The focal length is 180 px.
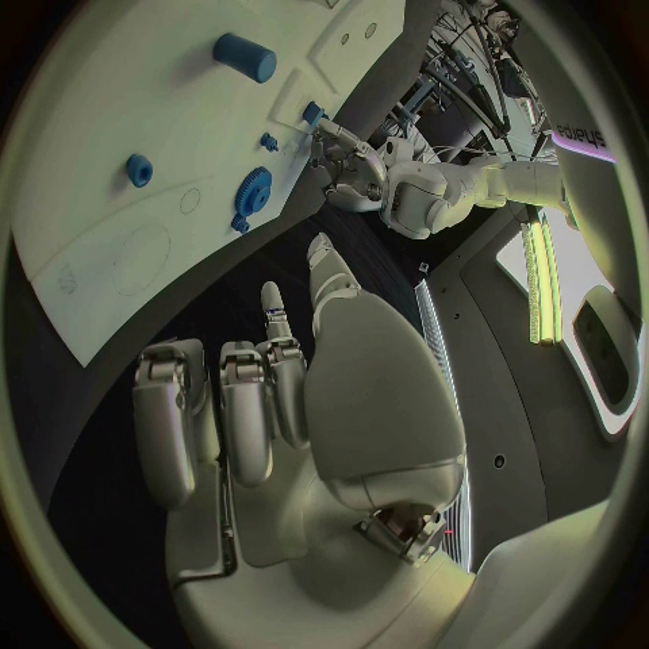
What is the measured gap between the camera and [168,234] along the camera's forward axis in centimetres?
12.8

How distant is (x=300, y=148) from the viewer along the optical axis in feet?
0.785

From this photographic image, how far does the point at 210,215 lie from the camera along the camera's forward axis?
6.76 inches

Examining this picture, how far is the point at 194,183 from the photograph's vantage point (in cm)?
11.9

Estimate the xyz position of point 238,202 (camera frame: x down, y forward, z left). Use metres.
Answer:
(-0.121, 0.195, 0.100)

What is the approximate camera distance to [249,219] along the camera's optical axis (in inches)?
10.73

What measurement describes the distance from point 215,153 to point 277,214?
26.5 cm

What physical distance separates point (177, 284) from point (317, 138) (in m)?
0.265

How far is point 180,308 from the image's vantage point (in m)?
0.249

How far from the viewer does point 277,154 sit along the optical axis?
0.669ft

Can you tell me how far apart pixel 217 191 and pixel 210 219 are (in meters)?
0.033

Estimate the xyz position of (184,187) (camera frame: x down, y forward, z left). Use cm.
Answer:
(-9.2, 11.3, 11.3)

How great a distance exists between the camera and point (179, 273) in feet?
0.590

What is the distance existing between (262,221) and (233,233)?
0.093 m

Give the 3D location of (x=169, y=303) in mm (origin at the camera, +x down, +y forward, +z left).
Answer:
(-23, 209, 213)

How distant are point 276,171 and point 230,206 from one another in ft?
0.292

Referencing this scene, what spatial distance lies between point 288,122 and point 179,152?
0.438 feet

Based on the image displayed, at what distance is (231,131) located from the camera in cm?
11.5
